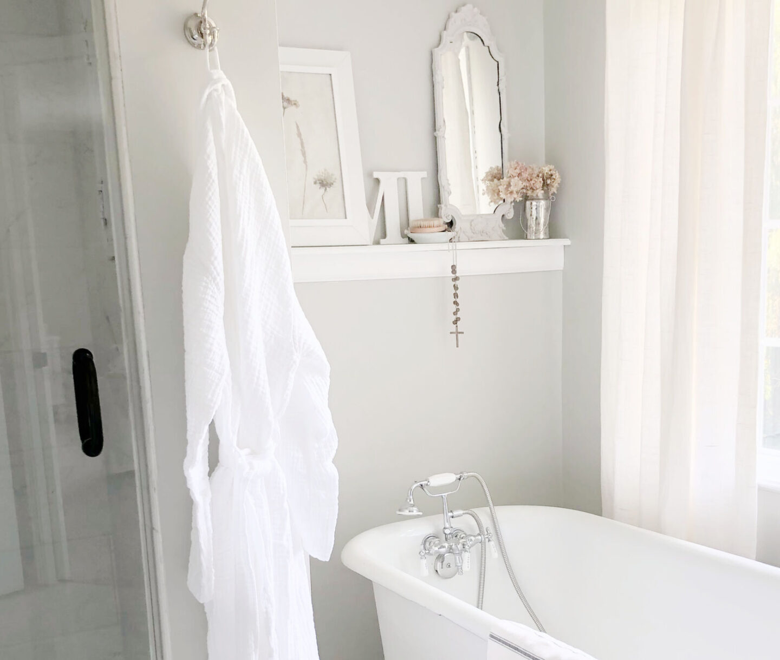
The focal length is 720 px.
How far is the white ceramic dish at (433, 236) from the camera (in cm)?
242.2
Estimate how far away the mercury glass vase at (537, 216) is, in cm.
261.9
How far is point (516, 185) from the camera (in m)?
2.539
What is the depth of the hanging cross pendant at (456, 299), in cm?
248.0
